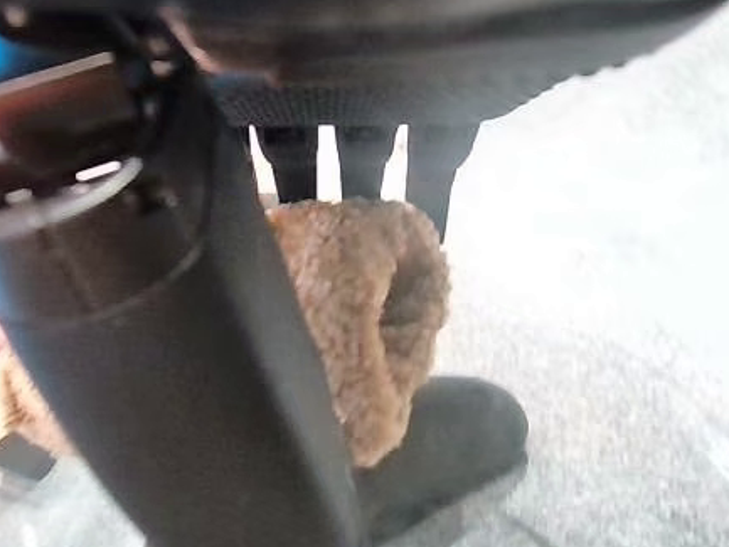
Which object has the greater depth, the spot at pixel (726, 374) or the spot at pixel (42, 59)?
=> the spot at pixel (726, 374)
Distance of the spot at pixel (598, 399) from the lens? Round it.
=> 48 cm
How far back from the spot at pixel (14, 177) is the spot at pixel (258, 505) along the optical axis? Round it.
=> 3 cm
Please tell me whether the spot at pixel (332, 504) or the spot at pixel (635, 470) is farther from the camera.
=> the spot at pixel (635, 470)
